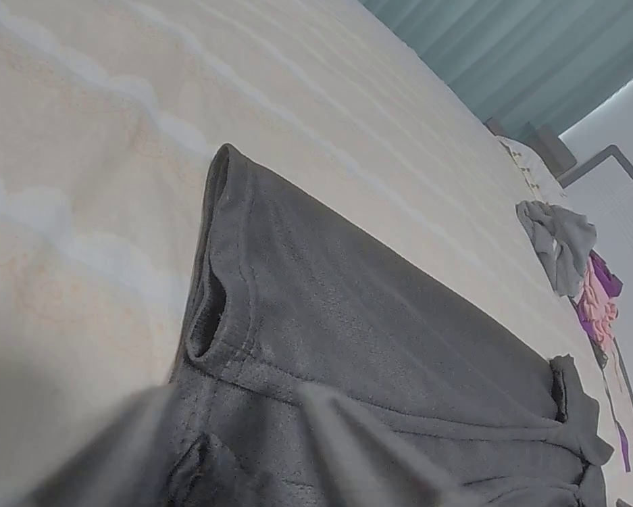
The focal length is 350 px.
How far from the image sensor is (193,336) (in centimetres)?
10.6

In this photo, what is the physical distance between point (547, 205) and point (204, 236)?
2.769ft

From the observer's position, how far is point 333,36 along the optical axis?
0.440 m

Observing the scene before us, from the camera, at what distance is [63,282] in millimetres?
83

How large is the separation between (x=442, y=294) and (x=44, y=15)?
285 millimetres

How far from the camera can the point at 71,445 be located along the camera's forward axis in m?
0.068

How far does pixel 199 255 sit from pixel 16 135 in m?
0.080

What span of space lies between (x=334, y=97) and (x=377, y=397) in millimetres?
253

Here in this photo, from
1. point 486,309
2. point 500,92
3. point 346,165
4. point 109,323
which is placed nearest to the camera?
point 109,323

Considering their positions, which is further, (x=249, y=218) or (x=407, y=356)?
(x=407, y=356)

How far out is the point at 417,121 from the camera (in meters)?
0.484

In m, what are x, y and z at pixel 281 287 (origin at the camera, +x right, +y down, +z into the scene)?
(-0.013, 0.013, 0.137)

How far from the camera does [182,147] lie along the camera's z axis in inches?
5.58

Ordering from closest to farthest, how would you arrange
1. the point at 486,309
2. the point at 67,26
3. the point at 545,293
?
the point at 67,26
the point at 486,309
the point at 545,293

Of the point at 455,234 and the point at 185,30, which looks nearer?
the point at 185,30

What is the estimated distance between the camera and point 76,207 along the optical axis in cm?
9.5

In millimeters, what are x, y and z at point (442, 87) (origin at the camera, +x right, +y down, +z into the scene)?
(440, -536, 1093)

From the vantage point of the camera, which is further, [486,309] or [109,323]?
[486,309]

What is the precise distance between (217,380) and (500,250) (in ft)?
1.468

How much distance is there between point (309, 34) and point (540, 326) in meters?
0.467

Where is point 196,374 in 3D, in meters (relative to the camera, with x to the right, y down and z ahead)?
(-0.035, 0.038, 0.100)

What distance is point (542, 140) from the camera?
5.706ft

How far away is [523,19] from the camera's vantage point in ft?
4.317
